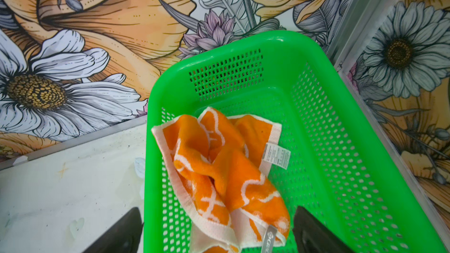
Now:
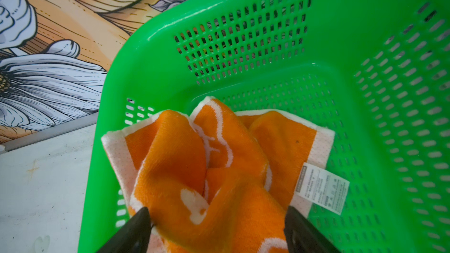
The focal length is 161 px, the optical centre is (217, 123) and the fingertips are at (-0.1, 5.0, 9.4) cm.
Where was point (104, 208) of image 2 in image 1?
[156, 168]
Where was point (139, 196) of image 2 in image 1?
[182, 153]
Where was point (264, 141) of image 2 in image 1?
[243, 132]
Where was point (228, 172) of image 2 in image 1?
[222, 147]
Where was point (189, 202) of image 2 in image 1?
[204, 160]
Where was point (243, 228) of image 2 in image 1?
[233, 175]
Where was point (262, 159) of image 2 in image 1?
[241, 140]
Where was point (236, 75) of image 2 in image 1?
[224, 94]
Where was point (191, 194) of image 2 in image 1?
[204, 158]
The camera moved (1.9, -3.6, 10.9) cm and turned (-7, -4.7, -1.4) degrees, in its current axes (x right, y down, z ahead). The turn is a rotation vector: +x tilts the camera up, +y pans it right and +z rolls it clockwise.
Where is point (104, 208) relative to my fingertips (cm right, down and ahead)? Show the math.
Match in image 1: (156, 168)
Lens distortion: small
Without the rotation = (156, 168) rotated by (7, 4.7, 1.4) degrees = (171, 145)
Shift in x = 171 - 104 = 67 px
Pixels from centre = 171 - 217 = -46 px
Depth = (focal length × move right - pixels from centre × move ahead) / shift = (161 × 1.9 - (-46) × 10.9) / 67 = (305.9 - (-501.4)) / 67 = 807.3 / 67 = 12.0 cm
Right of the camera ≈ -8.4 cm
Down from the camera ≈ 5.9 cm
From the fingertips = (right, down, depth) - fingertips = (-8.4, 5.9, 12.0) - (-0.1, 5.0, 9.4) = (-8.3, 0.9, 2.6) cm
Would closing now pinch that exact spot? no
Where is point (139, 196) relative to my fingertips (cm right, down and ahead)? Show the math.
Match in image 1: (182, 153)
Lens distortion: small
Without the rotation = (182, 153) rotated by (7, 4.7, 1.4) degrees = (196, 132)
Shift in y = 132 - 196 = -64 px
Pixels from centre = 132 - 123 = 9 px
Depth = (focal length × move down - pixels from centre × move ahead) / shift = (161 × (-3.6) - 9 × 10.9) / (-64) = (-579.6 - 98.1) / (-64) = -677.7 / (-64) = 10.6 cm
Right of the camera ≈ -5.1 cm
Down from the camera ≈ 4.5 cm
From the fingertips = (right, down, depth) - fingertips = (-5.1, 4.5, 10.6) - (-0.1, 5.0, 9.4) = (-5.0, -0.5, 1.2) cm
Would closing now pinch that exact spot? maybe
